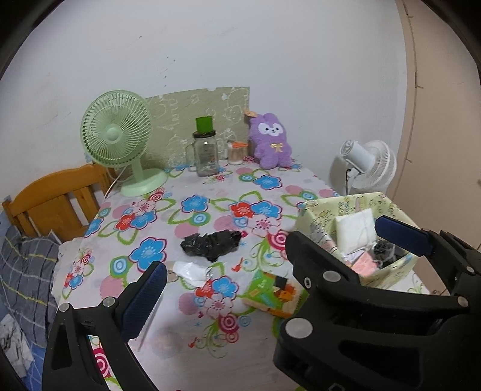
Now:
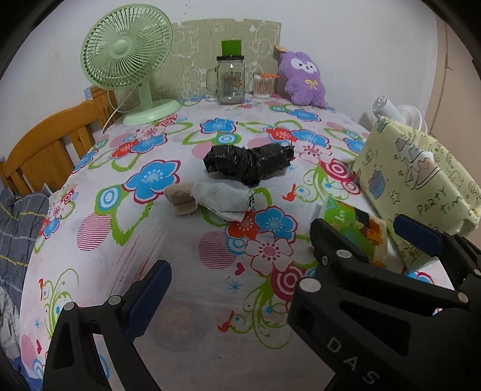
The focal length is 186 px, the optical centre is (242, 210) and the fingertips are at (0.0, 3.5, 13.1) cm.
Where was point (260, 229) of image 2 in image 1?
[214, 291]
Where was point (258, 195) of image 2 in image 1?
[216, 268]
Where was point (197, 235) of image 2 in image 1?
[177, 295]
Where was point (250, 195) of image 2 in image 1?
[208, 271]
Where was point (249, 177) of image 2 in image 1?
[210, 256]
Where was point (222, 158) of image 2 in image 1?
[190, 247]
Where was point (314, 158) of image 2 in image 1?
[263, 232]
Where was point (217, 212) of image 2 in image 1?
[189, 281]
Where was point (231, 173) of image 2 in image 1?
[198, 254]
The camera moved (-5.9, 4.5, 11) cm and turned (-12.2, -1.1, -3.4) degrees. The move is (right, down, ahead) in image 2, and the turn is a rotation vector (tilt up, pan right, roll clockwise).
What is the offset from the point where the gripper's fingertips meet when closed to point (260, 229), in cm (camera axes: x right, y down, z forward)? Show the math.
Same point in image 1: (214, 291)
Lens distortion: too large to triangulate
Depth by eye ≈ 17.0 cm
Right of the camera = (x − centre x) × depth ÷ focal length = (260 − 242) × 17.0 ÷ 186 = 1.6 cm
Down from the camera = (y − centre y) × depth ÷ focal length = (229 − 210) × 17.0 ÷ 186 = 1.7 cm
From the fingertips = (right, down, depth) − fingertips = (1.6, 1.7, 17.0) − (0.0, 3.5, 13.1) = (1.6, -1.8, 3.9) cm
Between the fingers? no
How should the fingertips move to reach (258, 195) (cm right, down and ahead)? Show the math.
Same point in image 1: (216, 268)
Lens distortion: too large to triangulate
Depth by eye ≈ 20.0 cm
Right of the camera = (x − centre x) × depth ÷ focal length = (258 − 242) × 20.0 ÷ 186 = 1.7 cm
Down from the camera = (y − centre y) × depth ÷ focal length = (195 − 210) × 20.0 ÷ 186 = -1.6 cm
From the fingertips = (right, down, depth) − fingertips = (1.7, -1.6, 20.0) − (0.0, 3.5, 13.1) = (1.7, -5.1, 6.9) cm
Between the fingers? no
